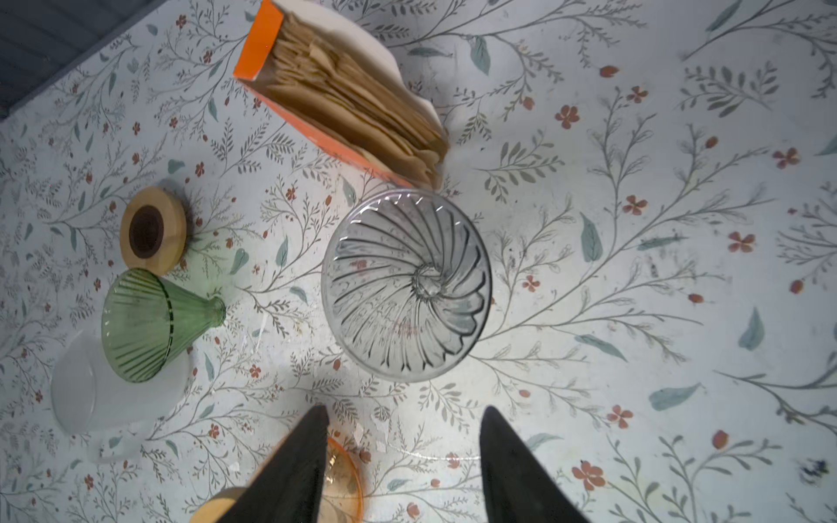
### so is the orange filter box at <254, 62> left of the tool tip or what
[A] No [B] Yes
B

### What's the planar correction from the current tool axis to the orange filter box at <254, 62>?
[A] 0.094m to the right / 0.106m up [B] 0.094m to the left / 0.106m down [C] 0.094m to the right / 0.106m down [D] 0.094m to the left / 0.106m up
D

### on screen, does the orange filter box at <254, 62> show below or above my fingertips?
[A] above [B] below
A

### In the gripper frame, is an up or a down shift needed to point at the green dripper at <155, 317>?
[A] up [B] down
B

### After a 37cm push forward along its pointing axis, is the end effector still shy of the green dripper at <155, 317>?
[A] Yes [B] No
B

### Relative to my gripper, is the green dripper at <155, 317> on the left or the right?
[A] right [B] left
B

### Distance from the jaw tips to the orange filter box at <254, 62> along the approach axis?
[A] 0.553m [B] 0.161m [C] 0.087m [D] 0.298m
B

